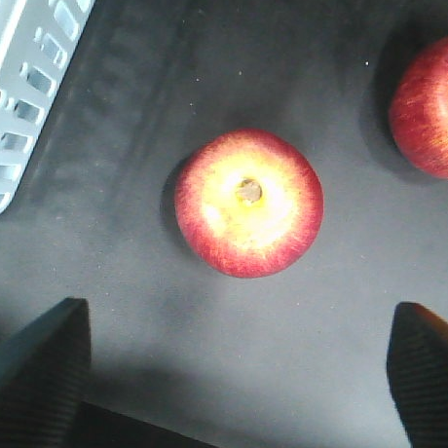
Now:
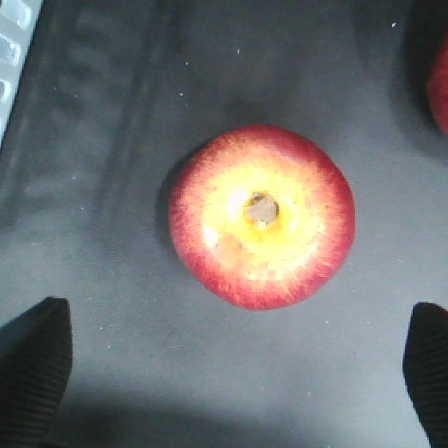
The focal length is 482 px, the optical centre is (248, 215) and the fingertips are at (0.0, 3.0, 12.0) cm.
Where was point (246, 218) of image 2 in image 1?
[236, 196]
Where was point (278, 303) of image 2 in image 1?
[256, 269]
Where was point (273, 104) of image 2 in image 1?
[265, 118]
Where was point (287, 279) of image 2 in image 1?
[265, 247]
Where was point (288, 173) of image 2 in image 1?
[272, 164]
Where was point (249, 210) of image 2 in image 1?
[239, 191]
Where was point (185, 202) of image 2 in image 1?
[189, 181]
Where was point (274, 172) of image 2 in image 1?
[261, 162]
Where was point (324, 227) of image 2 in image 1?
[297, 208]
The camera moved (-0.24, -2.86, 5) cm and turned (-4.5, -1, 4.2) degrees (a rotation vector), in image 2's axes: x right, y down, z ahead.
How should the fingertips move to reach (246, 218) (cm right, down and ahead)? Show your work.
In image 1: (236, 196)
Lens distortion: small
Without the rotation = (236, 196) rotated by (4.5, 1, -4.2) degrees = (242, 159)
Shift in y = 159 - 218 = -59 px
Pixels from centre = 159 - 215 = -56 px
Depth = (focal length * move down - pixels from centre * move ahead) / shift = (482 * (-2.86) - (-56) * 5) / (-59) = (-1378.52 - (-280)) / (-59) = -1098.52 / (-59) = 18.6 cm
Right of the camera = (x - centre x) * depth / focal length = (246 - 248) * 18.6 / 482 = -0.1 cm
Down from the camera = (y - centre y) * depth / focal length = (218 - 215) * 18.6 / 482 = 0.1 cm
From the fingertips = (right, down, depth) - fingertips = (-0.1, 0.1, 18.6) - (0.0, 3.0, 12.0) = (-0.1, -2.9, 6.6) cm
Is that point where the fingertips would close? no
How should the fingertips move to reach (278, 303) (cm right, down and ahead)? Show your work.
In image 1: (256, 269)
Lens distortion: small
Without the rotation = (256, 269) rotated by (4.5, 1, -4.2) degrees = (267, 230)
Shift in y = 230 - 303 = -73 px
Pixels from centre = 230 - 215 = 15 px
Depth = (focal length * move down - pixels from centre * move ahead) / shift = (482 * (-2.86) - 15 * 5) / (-73) = (-1378.52 - 75) / (-73) = -1453.52 / (-73) = 19.9 cm
Right of the camera = (x - centre x) * depth / focal length = (278 - 248) * 19.9 / 482 = 1.2 cm
Down from the camera = (y - centre y) * depth / focal length = (303 - 215) * 19.9 / 482 = 3.6 cm
From the fingertips = (right, down, depth) - fingertips = (1.2, 3.6, 19.9) - (0.0, 3.0, 12.0) = (1.2, 0.6, 7.9) cm
Is that point where the fingertips would close? no
